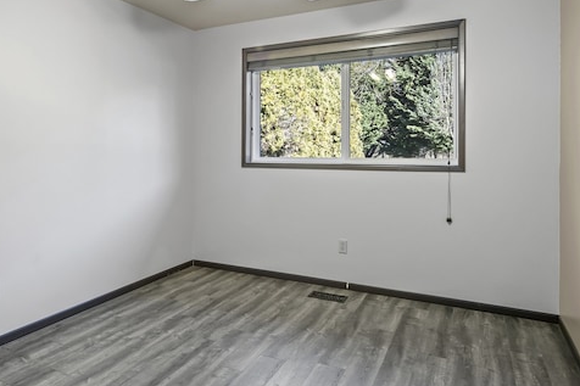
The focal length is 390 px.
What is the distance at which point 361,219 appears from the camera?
334 cm

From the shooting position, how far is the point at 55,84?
2630 millimetres

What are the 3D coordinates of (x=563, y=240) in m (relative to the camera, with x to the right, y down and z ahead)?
(1.80, 0.31, 2.62)

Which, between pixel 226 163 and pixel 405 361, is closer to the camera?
pixel 405 361

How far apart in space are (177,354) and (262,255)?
1.60 m

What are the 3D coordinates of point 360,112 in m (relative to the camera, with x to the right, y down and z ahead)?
(0.61, -0.71, 3.43)

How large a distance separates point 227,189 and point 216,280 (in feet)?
2.97

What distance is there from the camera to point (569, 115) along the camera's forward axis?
2.42m

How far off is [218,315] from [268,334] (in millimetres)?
478

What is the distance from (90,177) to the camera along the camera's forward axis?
115 inches

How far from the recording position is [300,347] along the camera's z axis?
239 cm

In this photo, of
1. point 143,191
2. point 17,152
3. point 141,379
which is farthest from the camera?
point 143,191

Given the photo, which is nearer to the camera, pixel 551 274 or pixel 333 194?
pixel 551 274

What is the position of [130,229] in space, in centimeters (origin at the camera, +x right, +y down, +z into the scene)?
(-138, 32, 332)

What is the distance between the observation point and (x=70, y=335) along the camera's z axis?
2.50 metres

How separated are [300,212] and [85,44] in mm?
2194

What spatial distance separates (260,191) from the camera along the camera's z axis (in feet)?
12.3

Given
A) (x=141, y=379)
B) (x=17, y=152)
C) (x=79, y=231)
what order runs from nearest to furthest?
(x=141, y=379) → (x=17, y=152) → (x=79, y=231)

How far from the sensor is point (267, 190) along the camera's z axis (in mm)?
3722

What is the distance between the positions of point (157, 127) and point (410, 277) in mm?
2582

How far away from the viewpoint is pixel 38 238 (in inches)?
101

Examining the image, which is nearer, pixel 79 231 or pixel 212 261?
pixel 79 231

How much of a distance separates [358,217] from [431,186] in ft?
2.10
